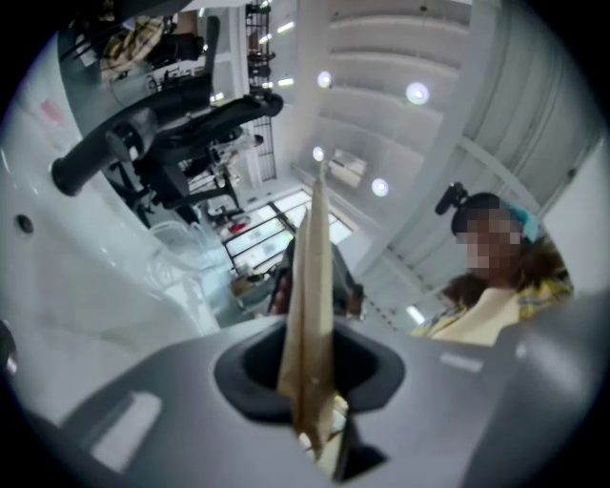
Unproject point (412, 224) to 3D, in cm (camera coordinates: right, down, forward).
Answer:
(142.1, -26.8, 166.9)

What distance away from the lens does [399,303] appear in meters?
2.518

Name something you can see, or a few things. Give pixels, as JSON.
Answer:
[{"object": "paper", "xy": [312, 285]}]

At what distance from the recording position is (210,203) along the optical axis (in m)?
2.399

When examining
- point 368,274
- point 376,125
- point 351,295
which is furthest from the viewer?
point 376,125

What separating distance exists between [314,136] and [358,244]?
5.249 meters

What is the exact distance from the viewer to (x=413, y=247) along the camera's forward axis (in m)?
1.819

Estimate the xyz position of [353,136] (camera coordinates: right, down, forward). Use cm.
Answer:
(172.2, -399.3, 444.7)

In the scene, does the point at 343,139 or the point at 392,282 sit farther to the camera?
the point at 343,139

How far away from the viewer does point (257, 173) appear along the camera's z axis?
17.773ft

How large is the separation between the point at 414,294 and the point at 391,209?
3604 mm

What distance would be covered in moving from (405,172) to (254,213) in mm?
5495

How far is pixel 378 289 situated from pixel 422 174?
2.514 meters

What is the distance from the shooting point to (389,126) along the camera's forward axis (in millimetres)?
3305

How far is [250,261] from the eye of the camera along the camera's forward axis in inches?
168.57

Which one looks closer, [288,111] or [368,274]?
[368,274]

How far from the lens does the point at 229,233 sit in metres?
4.448

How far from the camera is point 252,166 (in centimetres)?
507.7
